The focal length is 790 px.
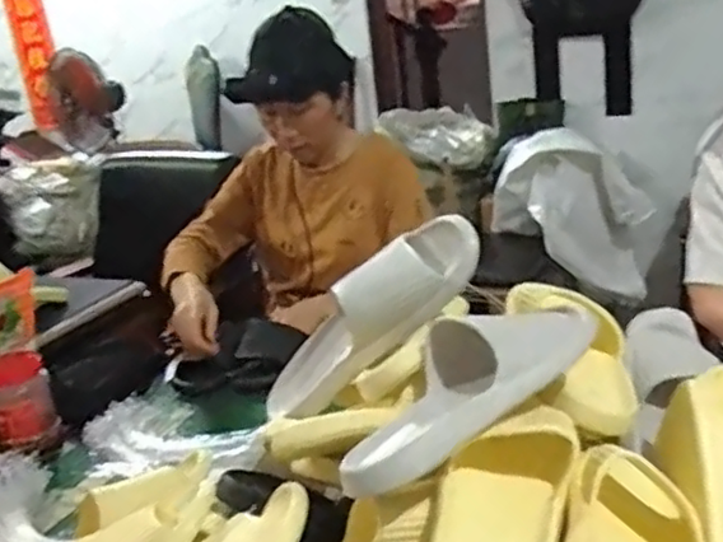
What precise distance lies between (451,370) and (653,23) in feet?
6.50

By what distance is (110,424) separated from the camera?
1090 millimetres

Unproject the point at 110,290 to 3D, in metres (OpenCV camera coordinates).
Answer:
(-0.451, 0.035, 1.431)

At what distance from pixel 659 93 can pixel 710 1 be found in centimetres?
28.4

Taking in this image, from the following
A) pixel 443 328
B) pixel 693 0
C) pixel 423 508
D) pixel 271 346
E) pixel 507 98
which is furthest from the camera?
pixel 507 98

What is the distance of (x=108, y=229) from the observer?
1.99m

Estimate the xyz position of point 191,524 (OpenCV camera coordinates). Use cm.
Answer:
(-14.3, 21.4, 67.2)

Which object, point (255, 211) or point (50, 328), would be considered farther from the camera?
point (255, 211)

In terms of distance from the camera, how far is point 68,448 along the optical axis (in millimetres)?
1130

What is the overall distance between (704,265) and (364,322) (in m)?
0.69

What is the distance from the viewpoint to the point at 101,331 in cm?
130.8

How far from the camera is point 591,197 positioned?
2063 millimetres

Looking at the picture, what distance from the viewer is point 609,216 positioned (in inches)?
81.79

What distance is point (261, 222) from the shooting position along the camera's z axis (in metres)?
1.51

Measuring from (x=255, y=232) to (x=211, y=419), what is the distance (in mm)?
461

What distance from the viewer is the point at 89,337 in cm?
130.2

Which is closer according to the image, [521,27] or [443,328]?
[443,328]

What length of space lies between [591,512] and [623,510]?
4.18 inches

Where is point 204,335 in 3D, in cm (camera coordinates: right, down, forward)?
(-23.7, 9.7, 120.3)

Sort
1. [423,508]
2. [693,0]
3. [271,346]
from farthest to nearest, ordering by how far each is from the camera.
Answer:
[693,0] > [271,346] > [423,508]

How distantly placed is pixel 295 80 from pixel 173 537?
0.79 meters

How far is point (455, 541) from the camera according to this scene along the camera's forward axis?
21.43 inches

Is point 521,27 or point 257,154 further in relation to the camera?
point 521,27
